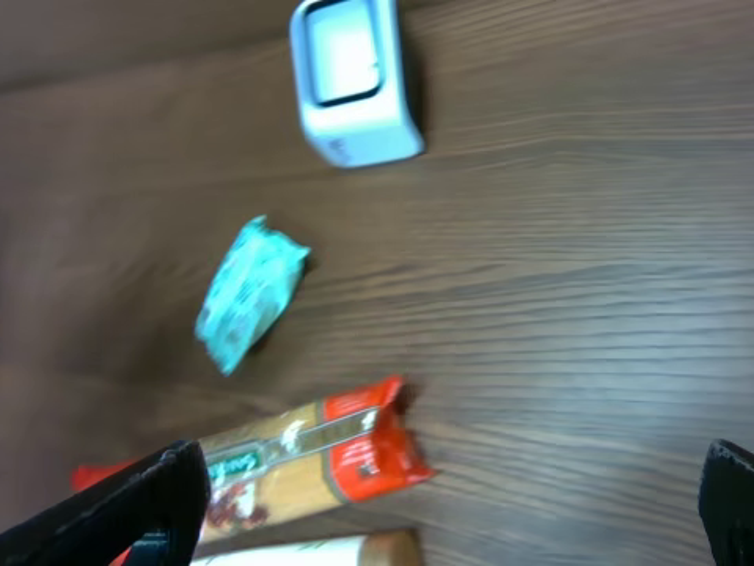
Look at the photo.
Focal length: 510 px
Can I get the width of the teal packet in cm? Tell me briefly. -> Around 6.9 centimetres, I'd say.
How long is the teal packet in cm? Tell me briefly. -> close to 12.7 centimetres
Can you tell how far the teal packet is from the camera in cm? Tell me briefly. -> 44.4 centimetres, roughly.
